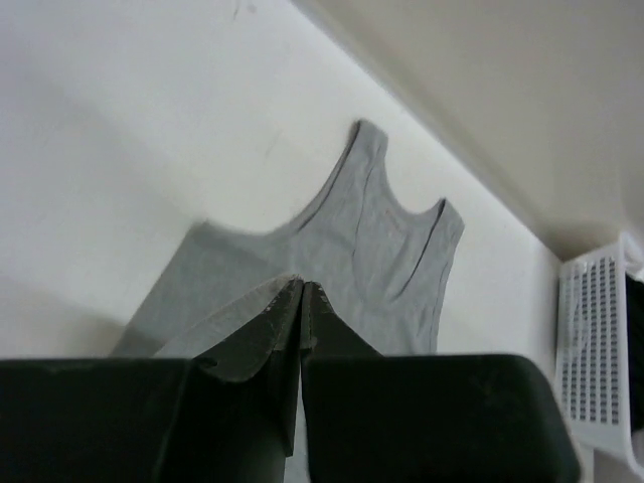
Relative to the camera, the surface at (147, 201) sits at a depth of 28.9cm.
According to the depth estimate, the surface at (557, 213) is 63.0cm from the camera.
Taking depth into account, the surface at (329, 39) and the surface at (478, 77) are 18.1cm apart.
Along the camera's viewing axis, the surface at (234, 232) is 32.7cm out.
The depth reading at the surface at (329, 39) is 43.5cm.
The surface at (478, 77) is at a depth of 45.9cm.
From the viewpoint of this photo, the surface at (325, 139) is 40.6cm away.
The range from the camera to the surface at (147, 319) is 27.6cm.
